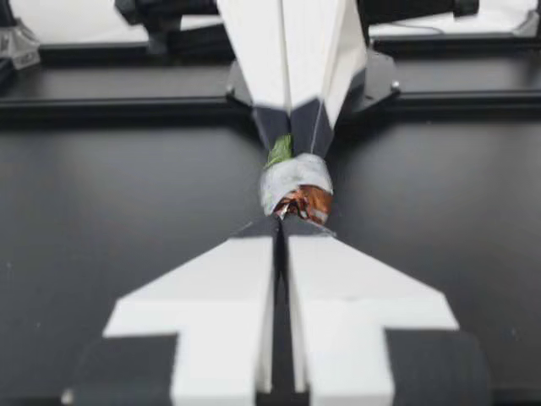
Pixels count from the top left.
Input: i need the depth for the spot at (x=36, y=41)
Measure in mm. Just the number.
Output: 781
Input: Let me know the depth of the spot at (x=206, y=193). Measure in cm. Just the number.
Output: 51.5
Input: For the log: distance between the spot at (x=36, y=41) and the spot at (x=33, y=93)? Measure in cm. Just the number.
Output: 12.7
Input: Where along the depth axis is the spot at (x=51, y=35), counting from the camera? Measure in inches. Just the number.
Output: 32.8
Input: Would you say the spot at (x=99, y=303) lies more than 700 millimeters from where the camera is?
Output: No.
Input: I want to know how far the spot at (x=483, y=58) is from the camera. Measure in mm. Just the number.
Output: 707
